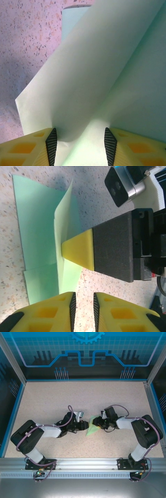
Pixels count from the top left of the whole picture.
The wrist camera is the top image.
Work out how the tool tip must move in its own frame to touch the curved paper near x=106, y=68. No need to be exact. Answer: right by 2 cm, up by 4 cm, forward by 1 cm
